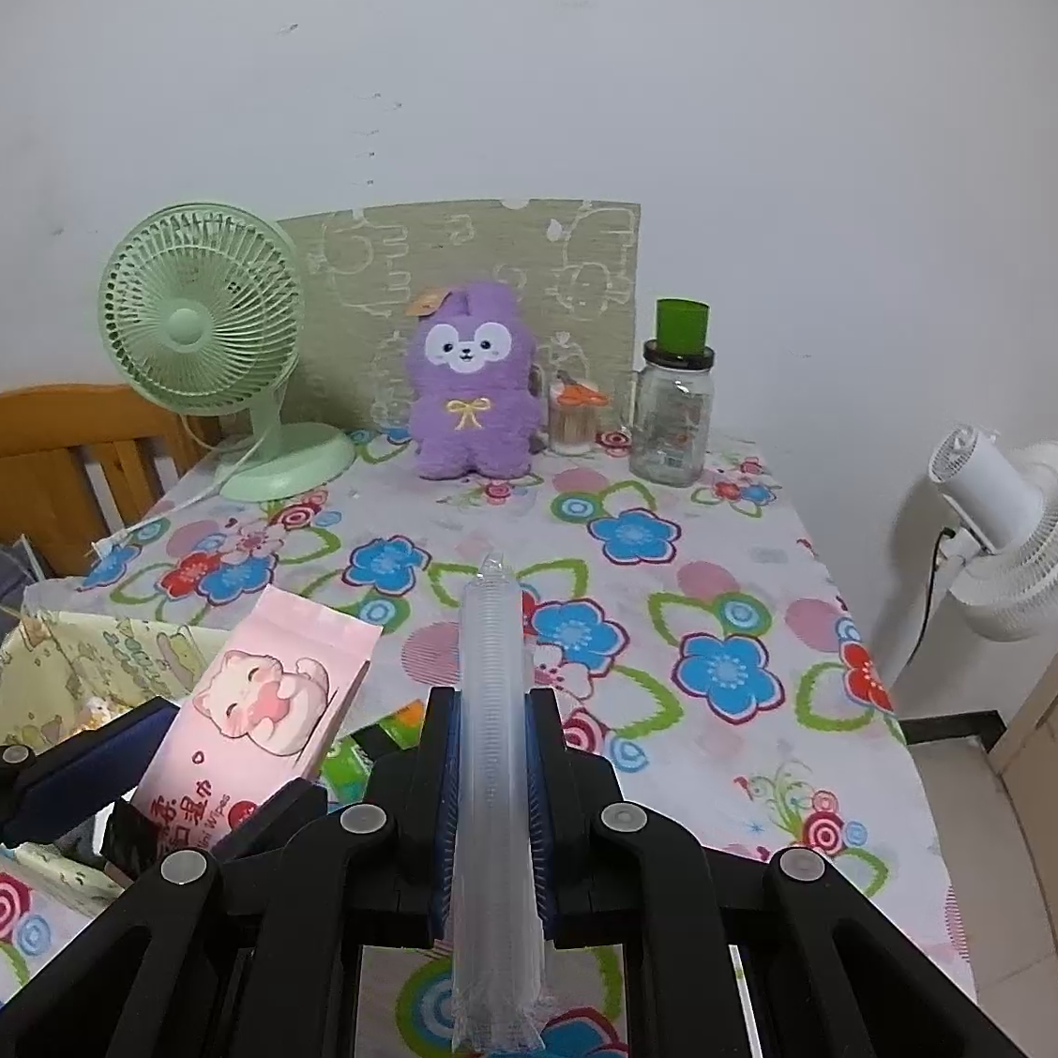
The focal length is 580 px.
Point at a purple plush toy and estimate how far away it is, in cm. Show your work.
Pixel: (470, 383)
Edges: (411, 383), (529, 378)
Size in pixels = √((529 − 411)² + (383 − 378)²) = 118 px
True size ≈ 12.5 cm
Distance from the camera = focal length × true size ÷ size in pixels = 580 × 12.5 ÷ 118 = 61.4 cm
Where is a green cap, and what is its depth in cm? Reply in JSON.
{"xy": [681, 328], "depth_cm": 49.4}
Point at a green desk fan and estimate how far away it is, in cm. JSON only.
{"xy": [202, 331], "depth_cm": 43.7}
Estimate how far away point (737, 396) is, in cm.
65.6
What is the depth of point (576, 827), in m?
0.077
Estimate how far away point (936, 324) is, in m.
0.543
